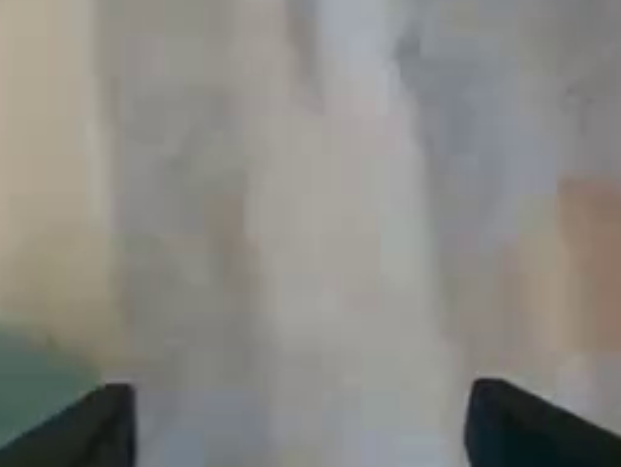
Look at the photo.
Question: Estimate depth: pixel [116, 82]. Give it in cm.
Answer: 21.4 cm

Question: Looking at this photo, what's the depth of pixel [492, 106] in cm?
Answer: 20.0 cm

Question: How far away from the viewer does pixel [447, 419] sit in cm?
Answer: 18.6 cm

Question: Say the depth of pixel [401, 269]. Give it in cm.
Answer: 19.5 cm

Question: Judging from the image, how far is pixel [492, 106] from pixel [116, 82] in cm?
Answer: 9.8 cm

